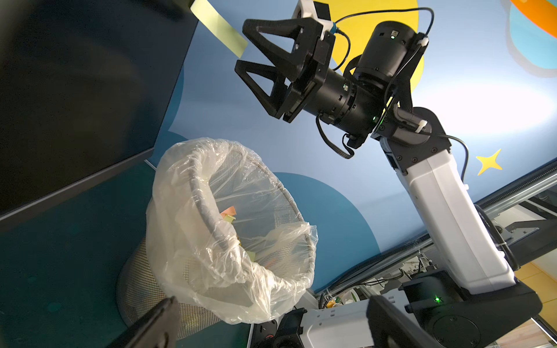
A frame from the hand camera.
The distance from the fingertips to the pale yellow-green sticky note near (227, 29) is 10 inches.
